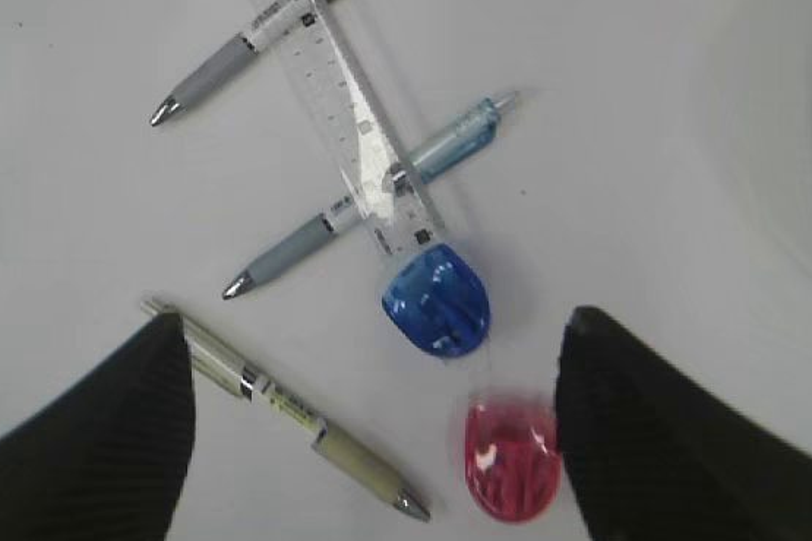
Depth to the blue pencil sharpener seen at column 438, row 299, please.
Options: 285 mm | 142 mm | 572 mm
285 mm

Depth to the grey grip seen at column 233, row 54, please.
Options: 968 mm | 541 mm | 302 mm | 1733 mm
302 mm

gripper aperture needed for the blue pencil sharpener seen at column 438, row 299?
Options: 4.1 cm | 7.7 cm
4.1 cm

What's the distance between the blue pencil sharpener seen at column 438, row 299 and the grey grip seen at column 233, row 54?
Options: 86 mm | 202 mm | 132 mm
132 mm

